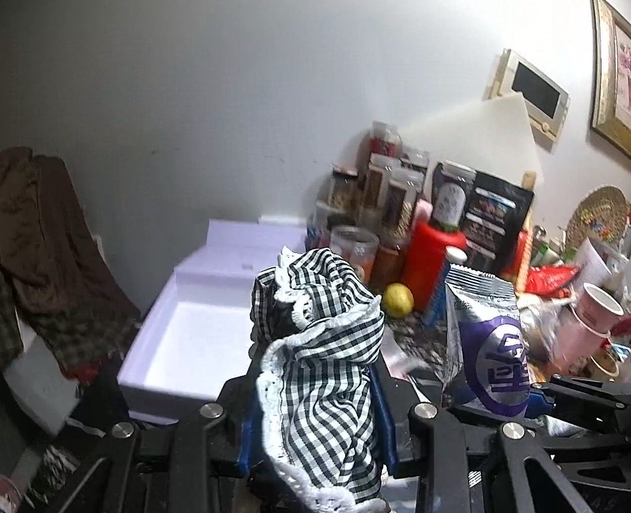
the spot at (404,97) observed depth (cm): 59.1
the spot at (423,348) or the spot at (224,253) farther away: spot at (224,253)
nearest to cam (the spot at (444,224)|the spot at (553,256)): spot at (444,224)
